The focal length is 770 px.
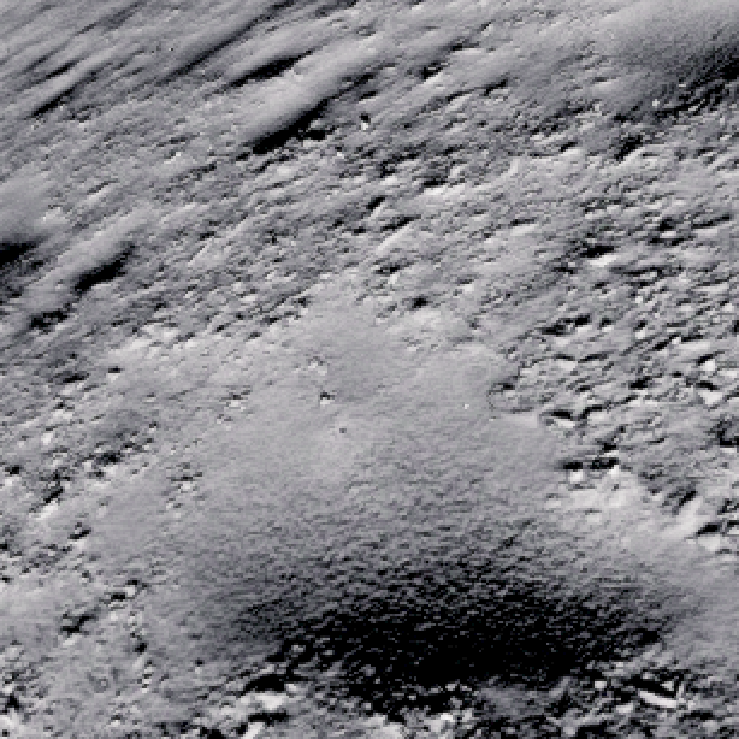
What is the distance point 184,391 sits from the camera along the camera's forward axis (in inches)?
123

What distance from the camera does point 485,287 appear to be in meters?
2.88

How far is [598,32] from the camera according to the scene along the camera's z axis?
3.75 metres

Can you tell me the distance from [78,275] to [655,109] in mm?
3003

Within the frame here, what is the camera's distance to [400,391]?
8.85ft

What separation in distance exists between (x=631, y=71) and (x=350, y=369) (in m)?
1.86

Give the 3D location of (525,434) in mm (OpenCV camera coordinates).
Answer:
(428, 167, 2411)

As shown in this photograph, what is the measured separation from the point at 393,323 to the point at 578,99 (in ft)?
4.58

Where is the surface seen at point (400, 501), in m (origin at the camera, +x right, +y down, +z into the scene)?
(0.07, 0.37, 2.41)

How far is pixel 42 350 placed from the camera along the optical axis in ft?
12.4

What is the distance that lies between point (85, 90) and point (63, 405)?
15.6 ft

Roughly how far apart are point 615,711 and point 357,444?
102 centimetres

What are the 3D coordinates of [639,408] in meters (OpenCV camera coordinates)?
(0.71, 0.08, 2.34)

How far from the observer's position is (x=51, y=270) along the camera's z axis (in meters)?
4.35

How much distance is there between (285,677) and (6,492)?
1.61 meters

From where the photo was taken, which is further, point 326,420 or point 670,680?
point 326,420

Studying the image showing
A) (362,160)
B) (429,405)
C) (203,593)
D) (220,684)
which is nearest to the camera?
(220,684)

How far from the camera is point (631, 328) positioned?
2525 millimetres

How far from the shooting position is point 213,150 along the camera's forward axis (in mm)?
4584

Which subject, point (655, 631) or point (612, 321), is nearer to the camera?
point (655, 631)

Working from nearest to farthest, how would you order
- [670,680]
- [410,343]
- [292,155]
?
[670,680], [410,343], [292,155]

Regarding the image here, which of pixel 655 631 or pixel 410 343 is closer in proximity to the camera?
pixel 655 631

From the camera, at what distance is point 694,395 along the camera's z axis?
2304 mm
